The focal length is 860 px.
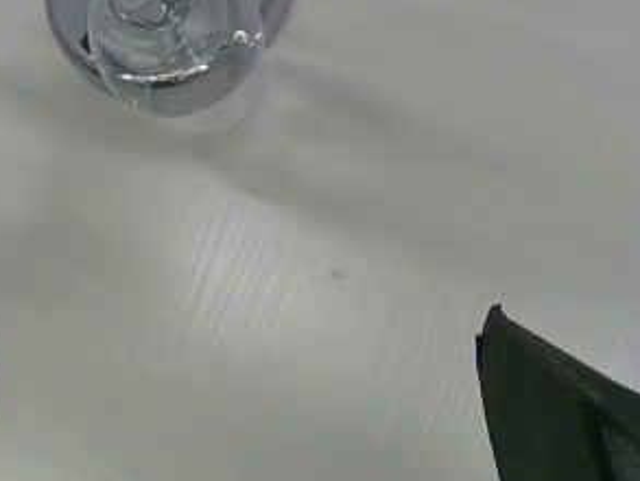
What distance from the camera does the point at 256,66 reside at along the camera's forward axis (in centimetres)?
47.8

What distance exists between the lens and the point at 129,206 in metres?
0.472

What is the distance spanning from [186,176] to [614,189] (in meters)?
0.223

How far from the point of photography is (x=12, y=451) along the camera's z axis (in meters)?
0.453

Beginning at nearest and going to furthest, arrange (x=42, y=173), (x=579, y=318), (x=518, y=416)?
(x=518, y=416), (x=579, y=318), (x=42, y=173)

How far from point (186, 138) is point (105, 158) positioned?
49 mm

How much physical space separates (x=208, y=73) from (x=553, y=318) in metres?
0.223

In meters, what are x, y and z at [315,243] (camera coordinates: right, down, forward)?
(-0.003, 0.002, 0.450)

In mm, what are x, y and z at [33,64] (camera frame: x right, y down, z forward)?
(-172, -105, 502)

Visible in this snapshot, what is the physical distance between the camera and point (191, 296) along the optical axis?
0.455 m

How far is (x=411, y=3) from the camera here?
0.471 metres

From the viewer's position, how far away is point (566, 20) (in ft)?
1.491

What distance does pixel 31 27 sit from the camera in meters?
0.508

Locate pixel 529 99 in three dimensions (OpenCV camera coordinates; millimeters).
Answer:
(108, -73, 449)

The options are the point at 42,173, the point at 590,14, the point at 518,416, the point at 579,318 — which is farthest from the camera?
the point at 42,173

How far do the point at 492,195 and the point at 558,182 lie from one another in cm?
3.3

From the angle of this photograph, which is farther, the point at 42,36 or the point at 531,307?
the point at 42,36

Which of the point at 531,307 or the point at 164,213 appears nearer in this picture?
the point at 531,307

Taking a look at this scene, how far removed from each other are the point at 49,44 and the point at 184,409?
0.764ft

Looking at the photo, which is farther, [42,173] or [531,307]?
[42,173]

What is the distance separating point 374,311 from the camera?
43.8 centimetres

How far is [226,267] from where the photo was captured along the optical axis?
455 mm

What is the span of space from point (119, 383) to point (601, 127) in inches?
11.09
